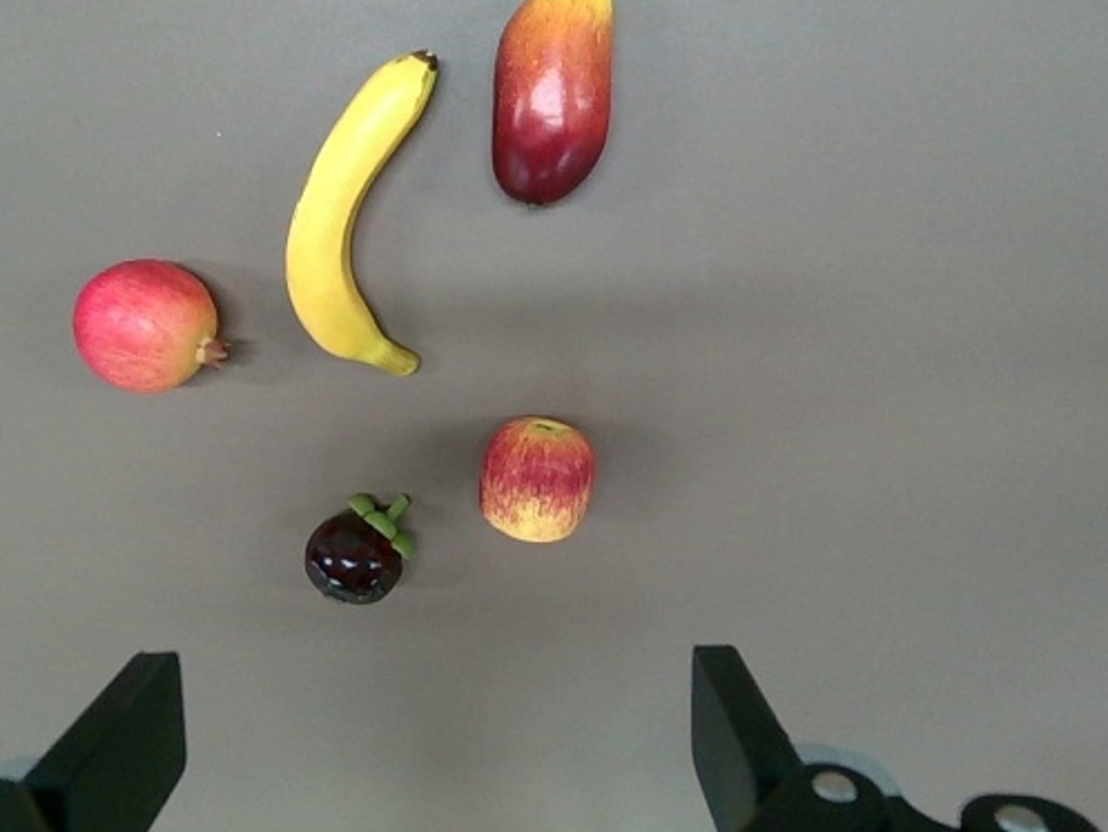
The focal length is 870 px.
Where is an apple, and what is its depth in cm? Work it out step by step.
Position in the image: (538, 471)
Edge pixels: (524, 541), (548, 418)
Apparent span = sqrt((548 - 524)^2 + (541 - 418)^2) = 125 px
Actual span ≈ 7.3 cm
Depth = focal length * actual span / apparent span = 870 * 7.3 / 125 = 50.8 cm
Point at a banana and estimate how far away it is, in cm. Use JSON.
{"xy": [384, 110], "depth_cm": 47.4}
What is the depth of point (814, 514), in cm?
56.1
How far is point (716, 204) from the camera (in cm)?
51.2
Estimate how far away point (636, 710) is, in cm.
60.6
